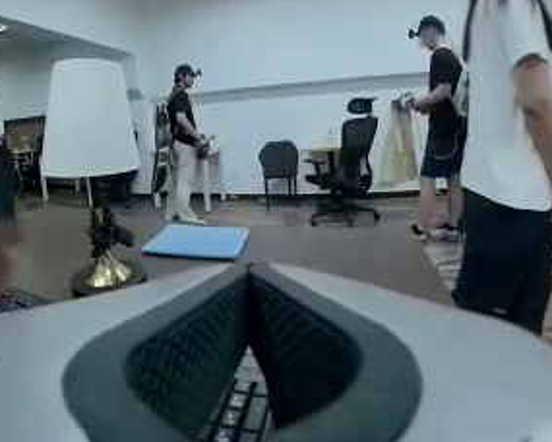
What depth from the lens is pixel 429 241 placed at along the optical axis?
8.223 ft

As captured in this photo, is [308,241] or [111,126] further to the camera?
[308,241]

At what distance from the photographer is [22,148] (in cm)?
446.0

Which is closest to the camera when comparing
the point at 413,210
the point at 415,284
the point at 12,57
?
the point at 415,284

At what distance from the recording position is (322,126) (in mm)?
3623

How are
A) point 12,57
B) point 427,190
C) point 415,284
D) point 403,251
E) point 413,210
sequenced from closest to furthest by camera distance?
point 415,284
point 403,251
point 427,190
point 413,210
point 12,57

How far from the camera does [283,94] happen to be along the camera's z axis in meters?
3.54

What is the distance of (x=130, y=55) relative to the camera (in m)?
3.40

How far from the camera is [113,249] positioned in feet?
2.13

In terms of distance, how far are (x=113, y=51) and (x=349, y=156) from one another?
11.236 feet

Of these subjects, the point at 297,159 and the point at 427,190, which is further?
the point at 297,159

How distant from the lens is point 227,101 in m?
3.71

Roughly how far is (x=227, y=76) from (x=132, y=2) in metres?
1.89

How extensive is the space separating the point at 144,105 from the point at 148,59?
723 millimetres

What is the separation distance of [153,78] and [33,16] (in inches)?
77.73

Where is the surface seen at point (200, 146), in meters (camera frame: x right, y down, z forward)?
(-0.767, -0.729, 2.840)

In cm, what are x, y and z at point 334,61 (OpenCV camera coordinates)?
(76.9, -192.9, 323.3)

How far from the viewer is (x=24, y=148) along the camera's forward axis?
4448mm

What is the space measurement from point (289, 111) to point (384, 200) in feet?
5.48

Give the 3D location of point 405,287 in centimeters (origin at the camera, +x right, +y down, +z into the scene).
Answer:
(21.8, 12.1, 50.5)

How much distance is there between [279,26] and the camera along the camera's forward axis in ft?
10.32

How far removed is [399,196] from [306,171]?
1.26 meters
